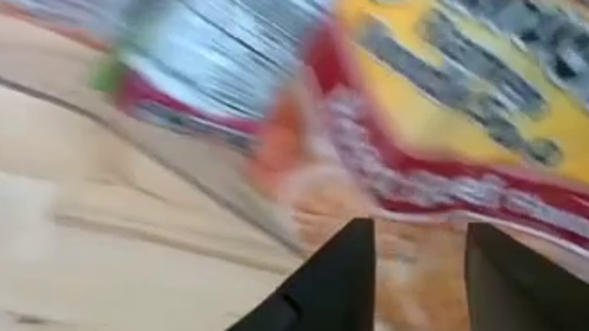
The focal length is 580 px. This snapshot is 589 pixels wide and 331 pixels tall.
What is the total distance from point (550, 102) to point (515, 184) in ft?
0.070

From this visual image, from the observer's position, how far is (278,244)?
0.930 ft

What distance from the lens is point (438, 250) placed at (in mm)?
144

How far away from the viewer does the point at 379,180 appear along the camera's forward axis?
0.147 m

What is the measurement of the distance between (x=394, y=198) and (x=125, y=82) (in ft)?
0.363

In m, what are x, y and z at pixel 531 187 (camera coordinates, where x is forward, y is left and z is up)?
(0.132, -0.057, -0.005)

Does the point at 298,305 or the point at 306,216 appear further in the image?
the point at 306,216

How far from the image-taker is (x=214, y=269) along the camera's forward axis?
29.2 cm

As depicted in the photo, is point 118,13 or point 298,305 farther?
point 118,13

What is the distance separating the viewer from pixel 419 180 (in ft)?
0.465

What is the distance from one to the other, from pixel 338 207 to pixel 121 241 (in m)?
0.178

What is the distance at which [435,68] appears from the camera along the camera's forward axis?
0.137m

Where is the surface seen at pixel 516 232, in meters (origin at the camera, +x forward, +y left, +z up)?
(0.136, -0.055, -0.016)

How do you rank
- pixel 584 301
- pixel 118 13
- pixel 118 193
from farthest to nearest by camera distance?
1. pixel 118 193
2. pixel 118 13
3. pixel 584 301

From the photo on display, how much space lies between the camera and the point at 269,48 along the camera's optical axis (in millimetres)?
190

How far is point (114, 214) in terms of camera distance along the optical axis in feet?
0.992

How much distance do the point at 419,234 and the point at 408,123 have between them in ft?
0.093

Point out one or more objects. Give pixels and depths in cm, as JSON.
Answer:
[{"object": "noodle packets", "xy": [547, 127], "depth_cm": 13.0}]
